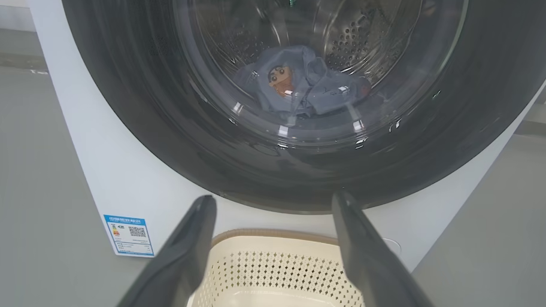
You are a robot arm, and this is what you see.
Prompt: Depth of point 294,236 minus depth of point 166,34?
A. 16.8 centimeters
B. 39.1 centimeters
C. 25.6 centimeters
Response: A

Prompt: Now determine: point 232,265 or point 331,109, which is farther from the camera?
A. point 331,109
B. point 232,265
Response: B

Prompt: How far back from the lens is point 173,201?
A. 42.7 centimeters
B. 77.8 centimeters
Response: A

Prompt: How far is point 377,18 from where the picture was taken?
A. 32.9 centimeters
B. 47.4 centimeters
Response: A

